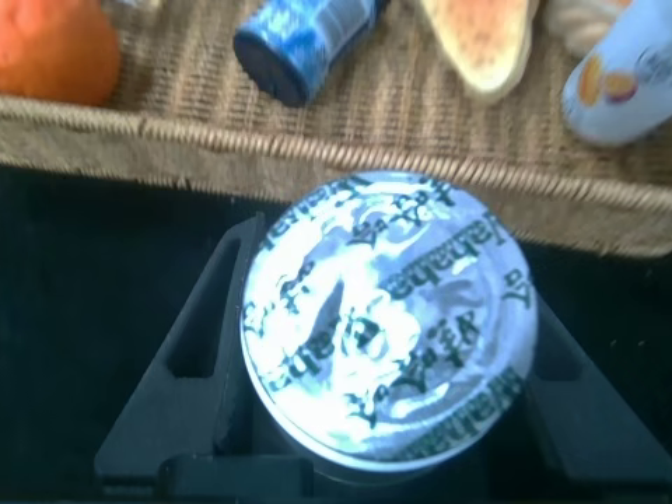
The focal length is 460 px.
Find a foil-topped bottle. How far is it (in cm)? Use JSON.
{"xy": [388, 317], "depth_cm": 7.6}
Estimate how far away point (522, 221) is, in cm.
22.0
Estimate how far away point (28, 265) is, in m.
0.24
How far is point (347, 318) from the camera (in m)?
0.08
